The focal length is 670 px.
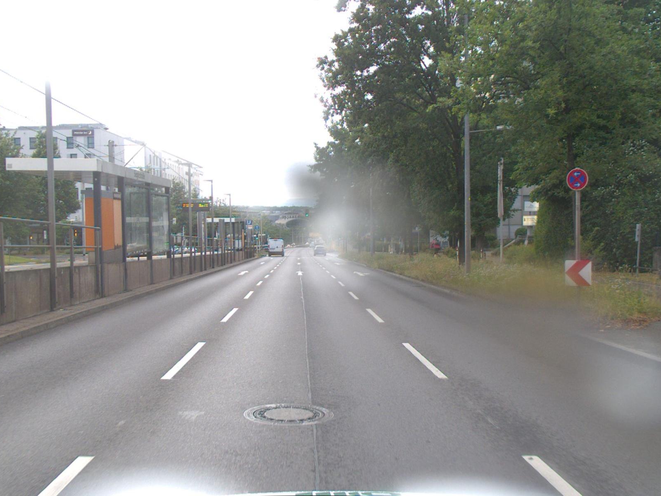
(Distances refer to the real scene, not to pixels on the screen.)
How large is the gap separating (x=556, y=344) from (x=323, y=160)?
48126mm

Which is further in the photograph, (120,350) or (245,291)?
(245,291)

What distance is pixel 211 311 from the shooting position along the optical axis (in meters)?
15.9

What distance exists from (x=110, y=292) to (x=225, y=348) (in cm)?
914

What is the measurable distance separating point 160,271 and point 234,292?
446 cm

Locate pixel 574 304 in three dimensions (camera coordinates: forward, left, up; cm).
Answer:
(1341, -486, -107)

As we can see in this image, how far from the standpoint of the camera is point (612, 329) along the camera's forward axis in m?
12.7

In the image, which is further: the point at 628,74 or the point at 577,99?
the point at 577,99

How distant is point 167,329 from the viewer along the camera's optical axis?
12.4 meters

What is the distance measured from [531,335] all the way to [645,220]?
16872mm

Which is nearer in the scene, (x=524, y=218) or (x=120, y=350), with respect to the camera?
(x=120, y=350)

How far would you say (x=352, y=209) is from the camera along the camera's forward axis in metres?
58.4

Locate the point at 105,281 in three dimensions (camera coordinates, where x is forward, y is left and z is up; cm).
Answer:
(1757, 598, -85)

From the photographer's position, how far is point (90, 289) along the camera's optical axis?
16366 mm

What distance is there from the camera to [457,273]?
2468 cm

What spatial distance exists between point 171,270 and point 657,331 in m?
19.2

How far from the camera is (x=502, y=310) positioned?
16224 millimetres

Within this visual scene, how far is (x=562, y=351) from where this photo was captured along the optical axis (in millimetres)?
9976

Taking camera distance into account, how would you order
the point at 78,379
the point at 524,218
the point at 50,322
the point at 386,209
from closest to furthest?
the point at 78,379 < the point at 50,322 < the point at 386,209 < the point at 524,218

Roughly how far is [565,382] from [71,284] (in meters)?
11.2

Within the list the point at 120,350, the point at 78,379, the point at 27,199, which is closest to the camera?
the point at 78,379

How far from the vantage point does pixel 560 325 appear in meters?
13.0

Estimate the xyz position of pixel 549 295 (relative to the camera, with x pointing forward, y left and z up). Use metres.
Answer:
(14.64, -4.76, -0.98)
